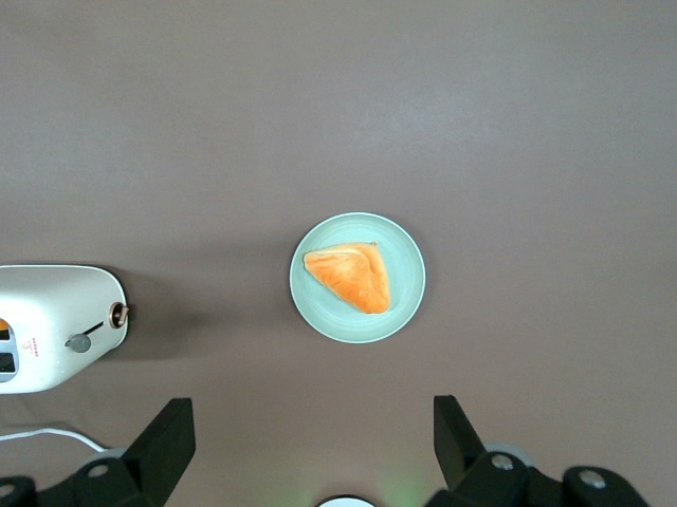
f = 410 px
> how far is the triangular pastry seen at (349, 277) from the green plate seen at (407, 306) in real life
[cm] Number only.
10.8
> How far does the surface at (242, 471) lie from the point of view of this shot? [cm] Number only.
69.5
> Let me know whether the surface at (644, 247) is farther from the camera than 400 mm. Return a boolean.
True
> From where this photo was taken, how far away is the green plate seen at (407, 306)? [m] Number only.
0.621
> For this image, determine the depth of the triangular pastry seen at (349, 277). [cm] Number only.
58.1
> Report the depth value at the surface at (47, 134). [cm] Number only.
59.3
